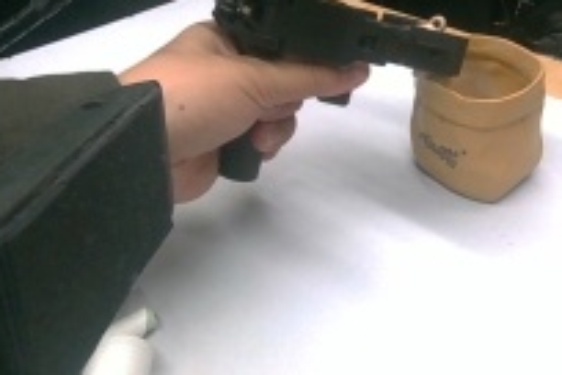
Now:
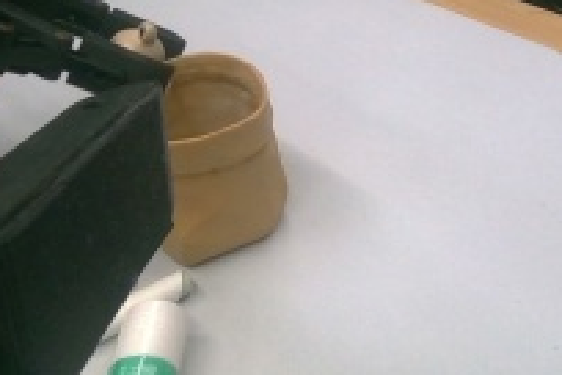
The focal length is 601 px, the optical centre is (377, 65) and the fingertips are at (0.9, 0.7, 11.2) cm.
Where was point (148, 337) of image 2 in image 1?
[113, 370]
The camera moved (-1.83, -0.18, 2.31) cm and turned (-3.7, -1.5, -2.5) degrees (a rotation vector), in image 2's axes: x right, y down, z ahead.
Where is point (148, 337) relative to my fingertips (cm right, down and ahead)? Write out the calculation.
Match in image 1: (113, 370)
Lens distortion: small
Corrected for the turn = (113, 370) rotated by (3.7, 1.5, 2.5) degrees = (127, 309)
Shift in y = 309 - 337 = -28 px
Pixels from centre = 309 - 65 = 244 px
Depth = (focal length · move down - pixels from centre · move ahead) / shift = (601 · (-0.18) - 244 · 2.31) / (-28) = (-108.18 - 563.64) / (-28) = -671.82 / (-28) = 24.0 cm
Right of the camera = (x - centre x) · depth / focal length = (148 - 377) · 24.0 / 601 = -9.1 cm
Down from the camera = (y - centre y) · depth / focal length = (337 - 65) · 24.0 / 601 = 10.9 cm
Offset = (right, down, depth) - fingertips = (-9.1, 10.9, 24.0) - (0.9, 0.7, 11.2) = (-10.0, 10.2, 12.8) cm
Between the fingers? no
